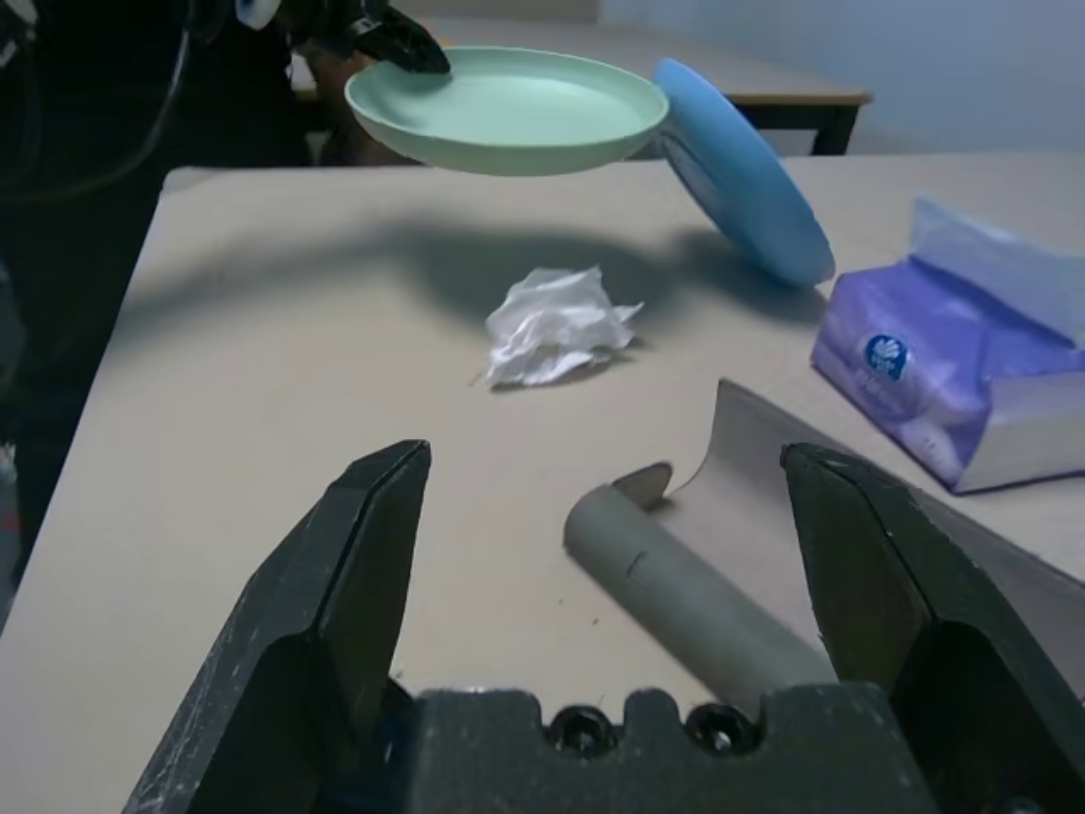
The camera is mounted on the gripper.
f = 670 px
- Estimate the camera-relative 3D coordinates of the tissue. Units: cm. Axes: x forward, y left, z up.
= (35.6, -1.1, 4.1)
